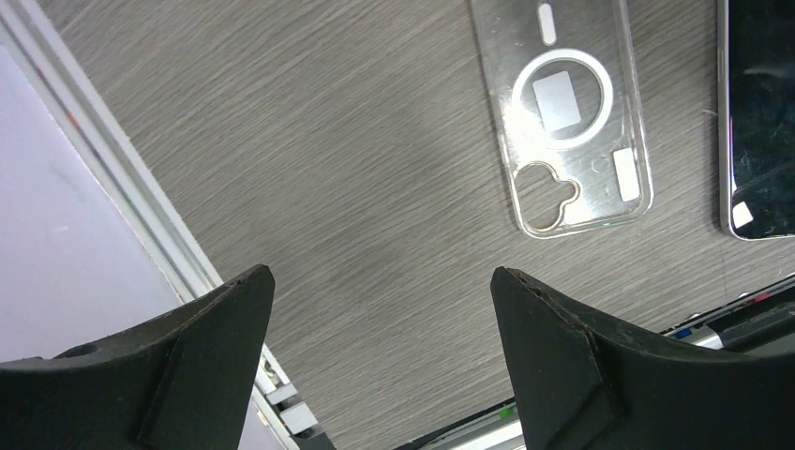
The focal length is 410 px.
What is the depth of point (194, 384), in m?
0.088
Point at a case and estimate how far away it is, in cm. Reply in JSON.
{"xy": [556, 44], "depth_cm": 22.4}
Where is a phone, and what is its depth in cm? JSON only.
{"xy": [755, 21], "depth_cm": 20.4}
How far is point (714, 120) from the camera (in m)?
0.220
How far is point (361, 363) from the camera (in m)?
0.282
